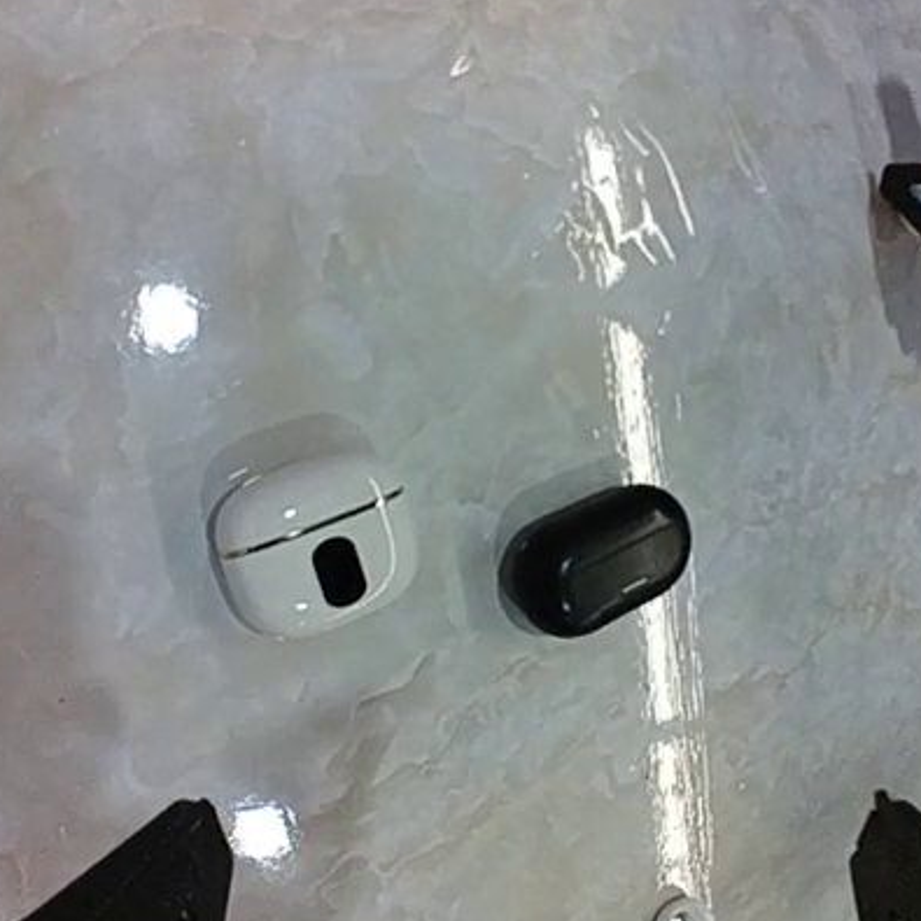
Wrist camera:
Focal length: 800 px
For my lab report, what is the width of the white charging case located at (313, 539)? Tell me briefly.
Best guess: 0.053 m.

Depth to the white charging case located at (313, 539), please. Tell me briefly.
Looks like 0.195 m.

